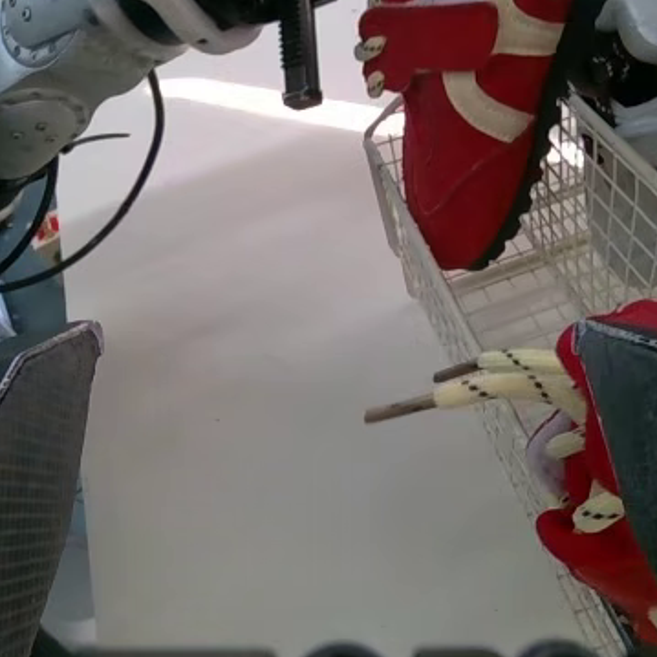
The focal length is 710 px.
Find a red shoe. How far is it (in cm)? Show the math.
Position in the image: (478, 24)
Opposite edges: (371, 9), (565, 82)
Span in pixels = √((565 - 371)² + (82 - 9)²) = 207 px
Real span ≈ 6.3 cm
Depth = focal length · real span / span in pixels = 710 · 6.3 / 207 = 21.6 cm
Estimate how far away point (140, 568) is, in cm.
33.8
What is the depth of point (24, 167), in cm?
35.9
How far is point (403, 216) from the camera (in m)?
0.28
